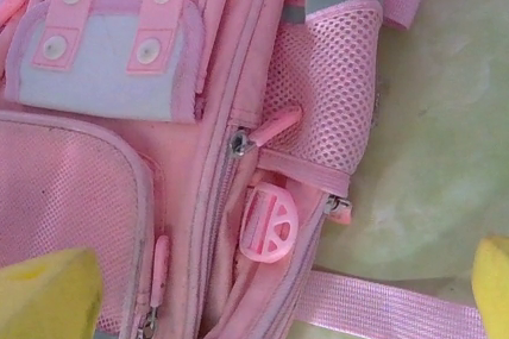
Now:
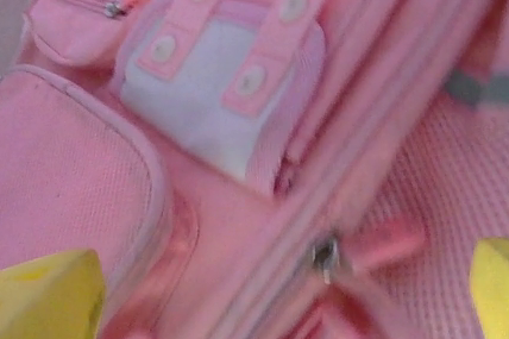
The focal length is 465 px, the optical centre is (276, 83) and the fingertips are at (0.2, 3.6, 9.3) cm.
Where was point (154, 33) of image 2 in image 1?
[39, 38]
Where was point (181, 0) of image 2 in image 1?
[57, 6]
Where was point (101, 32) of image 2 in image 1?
out of view
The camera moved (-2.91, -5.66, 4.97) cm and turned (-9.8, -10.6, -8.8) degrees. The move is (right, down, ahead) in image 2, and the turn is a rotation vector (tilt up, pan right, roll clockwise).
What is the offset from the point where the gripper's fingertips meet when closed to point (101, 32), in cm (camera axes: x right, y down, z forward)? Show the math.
In image 1: out of view, so can't triangulate
Estimated depth ≈ 25.5 cm
Right of the camera = (x - centre x) · depth / focal length = (101 - 276) · 25.5 / 465 = -9.6 cm
Down from the camera = (y - centre y) · depth / focal length = (32 - 83) · 25.5 / 465 = -2.8 cm
From the fingertips = (right, down, depth) - fingertips = (-9.6, -2.8, 25.5) - (0.2, 3.6, 9.3) = (-9.8, -6.4, 16.2) cm
If I closed now, would that point be between the fingertips? no
